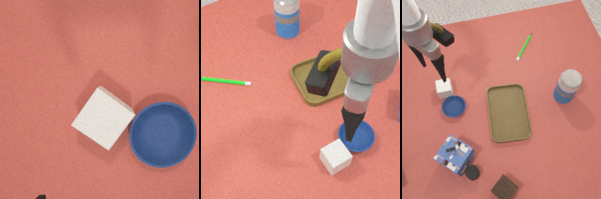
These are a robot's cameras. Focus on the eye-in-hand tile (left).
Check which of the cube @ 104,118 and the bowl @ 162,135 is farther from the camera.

I think the bowl.

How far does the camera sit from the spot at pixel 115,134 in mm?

Close to 206 millimeters.

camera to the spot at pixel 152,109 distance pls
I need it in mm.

234 millimeters or so.

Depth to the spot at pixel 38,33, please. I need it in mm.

Somewhere near 248 millimeters.

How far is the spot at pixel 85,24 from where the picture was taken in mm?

About 242 millimeters from the camera.

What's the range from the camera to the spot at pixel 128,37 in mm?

The camera is 239 millimeters from the spot at pixel 128,37.

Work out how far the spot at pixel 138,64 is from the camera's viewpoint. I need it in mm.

The spot at pixel 138,64 sits about 242 millimeters away.

